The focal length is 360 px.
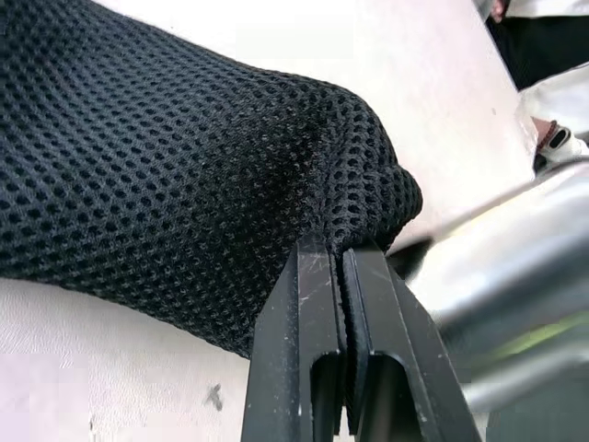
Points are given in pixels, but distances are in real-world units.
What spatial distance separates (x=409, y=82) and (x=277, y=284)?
0.274 meters

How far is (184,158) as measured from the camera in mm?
92

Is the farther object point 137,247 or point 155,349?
point 155,349

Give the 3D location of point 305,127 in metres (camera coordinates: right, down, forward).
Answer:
(0.003, -0.027, 0.104)

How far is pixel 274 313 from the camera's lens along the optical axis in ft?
0.208

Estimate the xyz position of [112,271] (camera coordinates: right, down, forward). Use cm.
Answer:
(-4.3, 1.1, 8.6)

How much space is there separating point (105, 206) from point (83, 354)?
1.92 inches

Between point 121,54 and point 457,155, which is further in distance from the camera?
point 457,155

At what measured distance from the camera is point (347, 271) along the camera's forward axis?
0.235 feet

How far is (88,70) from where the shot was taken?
4.11 inches

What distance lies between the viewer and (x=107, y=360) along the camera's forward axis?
0.351 ft

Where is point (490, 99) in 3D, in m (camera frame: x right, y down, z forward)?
(0.220, -0.139, 0.409)

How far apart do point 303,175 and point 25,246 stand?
6.8 cm

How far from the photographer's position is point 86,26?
0.354ft

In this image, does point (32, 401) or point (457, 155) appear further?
point (457, 155)

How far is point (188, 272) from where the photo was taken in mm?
91

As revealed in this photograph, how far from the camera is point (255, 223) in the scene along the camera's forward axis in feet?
0.322

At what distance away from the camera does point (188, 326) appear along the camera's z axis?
0.097m

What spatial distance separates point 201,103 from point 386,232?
6.2 centimetres

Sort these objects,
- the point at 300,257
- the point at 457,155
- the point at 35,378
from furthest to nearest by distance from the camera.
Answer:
1. the point at 457,155
2. the point at 35,378
3. the point at 300,257

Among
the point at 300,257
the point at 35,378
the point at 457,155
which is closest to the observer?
the point at 300,257

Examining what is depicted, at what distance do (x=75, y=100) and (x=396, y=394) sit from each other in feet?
0.349

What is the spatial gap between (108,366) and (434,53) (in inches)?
14.29
